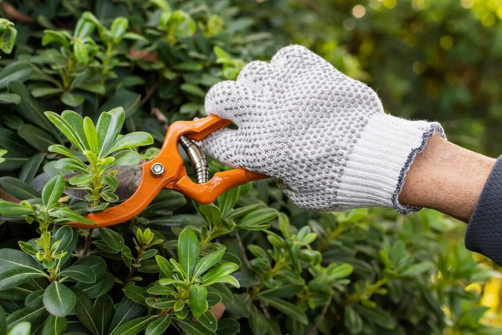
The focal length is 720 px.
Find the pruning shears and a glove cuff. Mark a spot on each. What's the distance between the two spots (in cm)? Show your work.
Pruning shears: pixel (173, 174), depth: about 56.6 cm
Glove cuff: pixel (383, 162), depth: about 56.6 cm
Difference across the image: about 16.5 cm
Depth difference = 56.6 - 56.6 = 0.0 cm
Straight-line distance = sqrt(difference across the image^2 + depth difference^2) = sqrt(16.5^2 + 0.0^2) = 16.5 cm
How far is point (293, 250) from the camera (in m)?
0.61
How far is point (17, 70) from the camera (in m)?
0.62
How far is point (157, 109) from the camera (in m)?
0.72
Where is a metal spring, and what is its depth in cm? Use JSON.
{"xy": [195, 158], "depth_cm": 58.8}
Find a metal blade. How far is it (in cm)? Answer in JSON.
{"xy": [123, 178], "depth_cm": 55.6}
